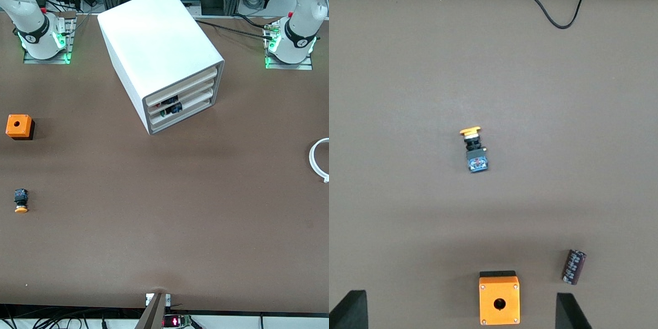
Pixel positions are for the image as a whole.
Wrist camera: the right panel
jaw tips to the orange box located at (499, 299) forward along the gripper's axis:
0.401 meters
lateral correction for the orange box located at (499, 299):
right
